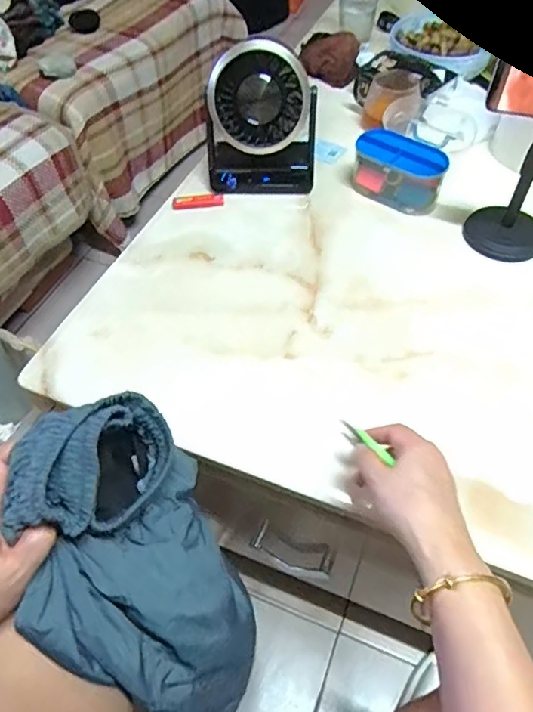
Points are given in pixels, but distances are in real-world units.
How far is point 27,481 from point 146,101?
1.221 meters

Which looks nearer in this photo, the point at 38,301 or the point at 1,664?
the point at 1,664

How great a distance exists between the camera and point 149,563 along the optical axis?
16.99 inches

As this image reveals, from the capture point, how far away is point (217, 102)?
2.431ft

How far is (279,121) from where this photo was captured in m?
0.750

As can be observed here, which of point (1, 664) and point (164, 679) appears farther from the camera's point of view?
point (164, 679)

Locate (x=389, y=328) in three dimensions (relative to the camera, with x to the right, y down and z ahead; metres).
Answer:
(0.156, -0.035, 0.658)

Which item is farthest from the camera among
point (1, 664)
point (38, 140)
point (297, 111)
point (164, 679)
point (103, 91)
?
point (103, 91)

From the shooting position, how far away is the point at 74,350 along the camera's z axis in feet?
2.082

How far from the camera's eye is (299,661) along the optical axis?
0.812 metres

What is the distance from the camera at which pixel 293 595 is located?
0.871 metres

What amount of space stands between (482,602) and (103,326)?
51.2 cm

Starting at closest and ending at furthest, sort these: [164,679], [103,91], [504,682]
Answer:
1. [504,682]
2. [164,679]
3. [103,91]

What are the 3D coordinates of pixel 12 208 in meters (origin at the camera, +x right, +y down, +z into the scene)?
(-0.485, -0.280, 0.990)

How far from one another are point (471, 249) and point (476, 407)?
0.907 feet

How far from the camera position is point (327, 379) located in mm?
615

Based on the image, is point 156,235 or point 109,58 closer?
point 156,235

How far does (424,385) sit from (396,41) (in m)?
0.772

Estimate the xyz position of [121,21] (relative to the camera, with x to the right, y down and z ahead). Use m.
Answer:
(-0.379, -0.875, 1.360)

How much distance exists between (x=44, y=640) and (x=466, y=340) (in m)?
0.540

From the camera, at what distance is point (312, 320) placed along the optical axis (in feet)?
2.172

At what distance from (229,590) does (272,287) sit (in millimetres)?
377

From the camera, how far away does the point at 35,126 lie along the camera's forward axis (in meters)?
1.093
